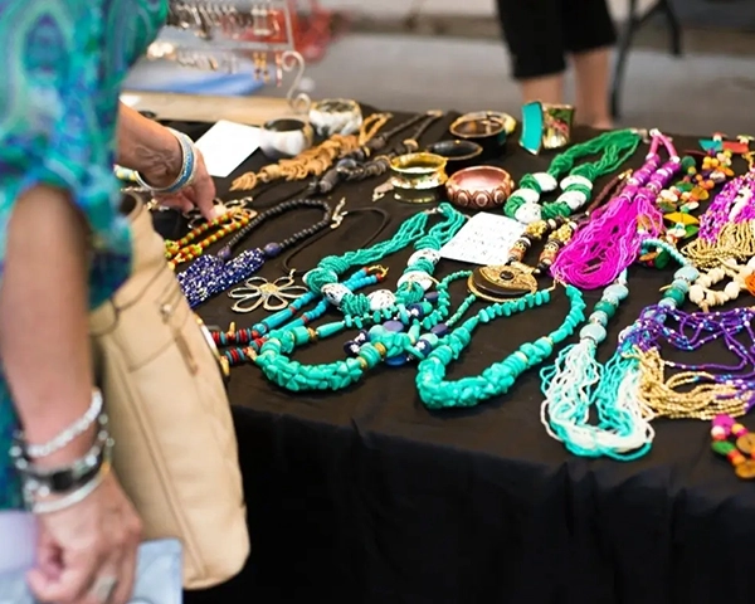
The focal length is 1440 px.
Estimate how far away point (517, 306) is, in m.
1.456
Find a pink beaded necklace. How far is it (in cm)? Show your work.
Pixel: (619, 224)
Opposite edges: (574, 286), (675, 149)
Apparent size = √((675 - 574)² + (286 - 149)²) = 170 px
Physical size ≈ 18.3 cm
Distance from the camera = focal length × physical size / apparent size = 1440 × 18.3 / 170 = 155.0 cm
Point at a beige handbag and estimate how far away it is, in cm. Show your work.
Pixel: (169, 413)
Opposite edges: (127, 198), (210, 583)
Apparent size = √((210 - 127)² + (583 - 198)²) = 394 px
Physical size ≈ 33.2 cm
Distance from the camera = focal length × physical size / apparent size = 1440 × 33.2 / 394 = 121.3 cm
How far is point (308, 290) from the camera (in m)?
1.534
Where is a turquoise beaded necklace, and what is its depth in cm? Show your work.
Pixel: (607, 380)
Opposite edges: (576, 453), (659, 239)
Apparent size = √((659 - 576)² + (453 - 239)²) = 230 px
Physical size ≈ 21.1 cm
Distance from the camera = focal length × physical size / apparent size = 1440 × 21.1 / 230 = 132.1 cm
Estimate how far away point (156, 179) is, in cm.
158.4
